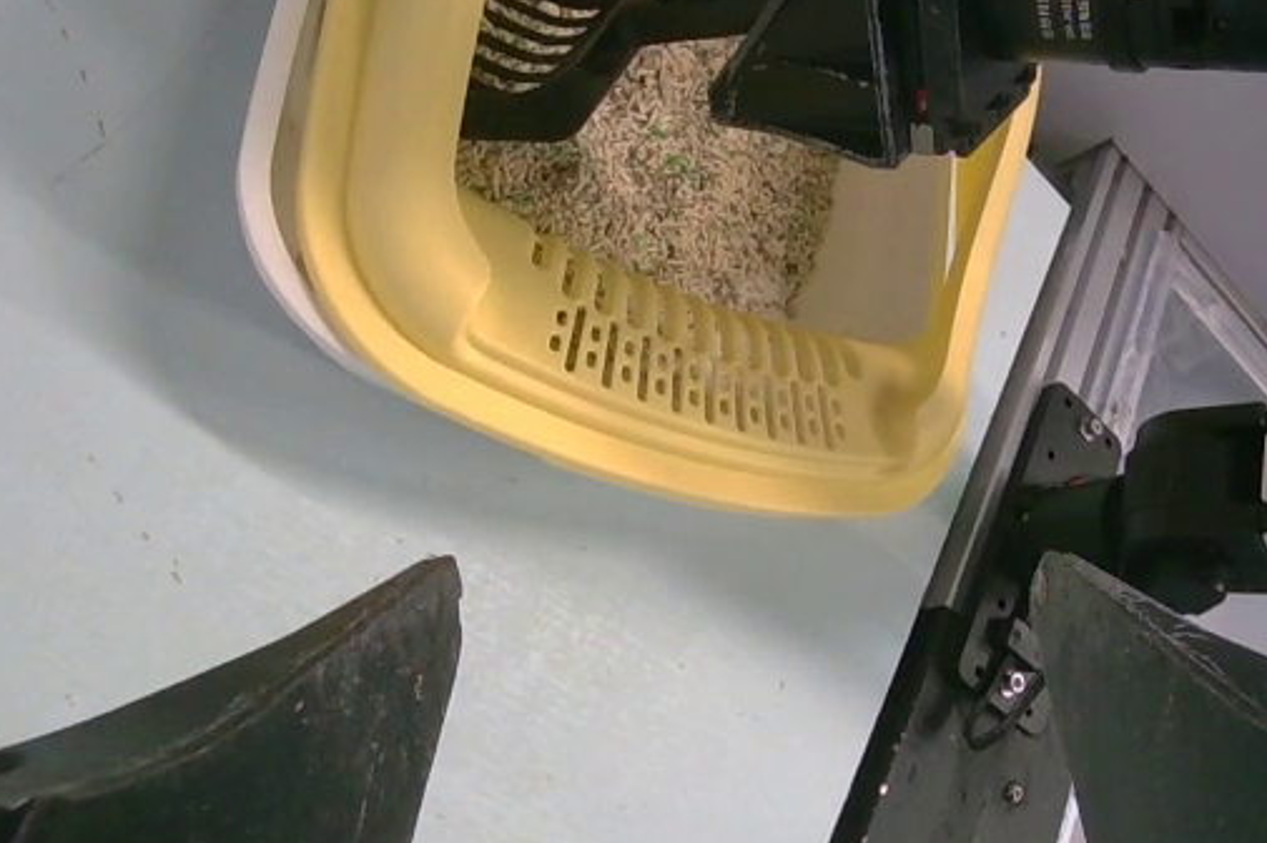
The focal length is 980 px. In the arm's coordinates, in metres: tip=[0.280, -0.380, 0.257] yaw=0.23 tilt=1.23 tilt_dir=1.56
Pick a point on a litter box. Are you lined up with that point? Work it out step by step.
Litter box: pixel (829, 412)
Where the gripper would land, going straight down: (373, 652)
Gap right in the picture ~ 0.138 m
Gap up in the picture ~ 0.088 m
Picture right, in the arm's axes = (cos(yaw), sin(yaw)) = (cos(0.23), sin(0.23)) = (0.974, 0.228)
Picture up, in the arm's axes = (-sin(yaw), cos(yaw)) = (-0.228, 0.974)
Move = gap right * picture right + gap up * picture up = 0.138 * (0.974, 0.228) + 0.088 * (-0.228, 0.974) = (0.114, 0.117) m
New position = tip + move = (0.280, -0.380) + (0.114, 0.117) = (0.394, -0.263) m
Distance to move = sqrt(0.114**2 + 0.117**2) = 0.163 m
Lined up (within 0.02 m)? 0.163 >= 0.02, so no
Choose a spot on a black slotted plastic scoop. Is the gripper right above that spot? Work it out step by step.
Black slotted plastic scoop: pixel (578, 3)
Where the gripper would land, going straight down: (373, 652)
Gap right in the picture ~ 0.032 m
Gap up in the picture ~ 0.231 m
Picture right, in the arm's axes = (cos(yaw), sin(yaw)) = (cos(0.23), sin(0.23)) = (0.974, 0.228)
Picture up, in the arm's axes = (-sin(yaw), cos(yaw)) = (-0.228, 0.974)
Move = gap right * picture right + gap up * picture up = 0.032 * (0.974, 0.228) + 0.231 * (-0.228, 0.974) = (-0.022, 0.232) m
New position = tip + move = (0.280, -0.380) + (-0.022, 0.232) = (0.258, -0.148) m
Distance to move = sqrt((-0.022)**2 + 0.232**2) = 0.233 m
Lined up (within 0.02 m)? 0.233 >= 0.02, so no
